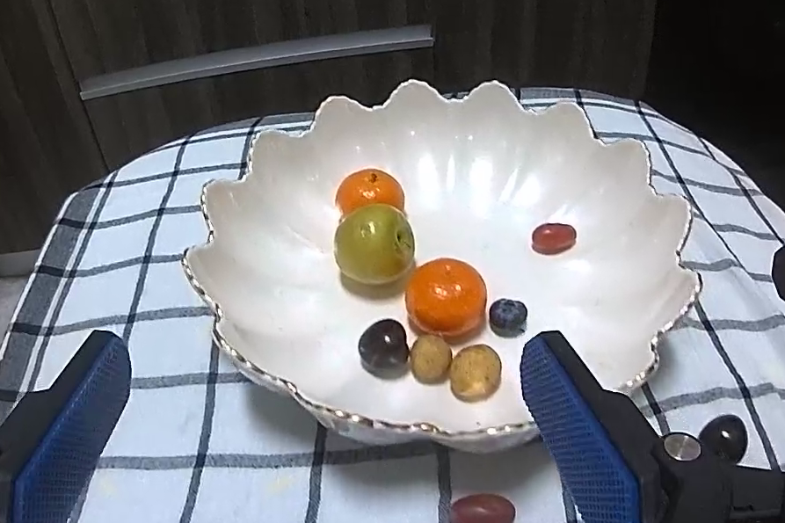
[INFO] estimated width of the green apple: 4.6 centimetres
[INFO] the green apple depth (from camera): 30.1 centimetres
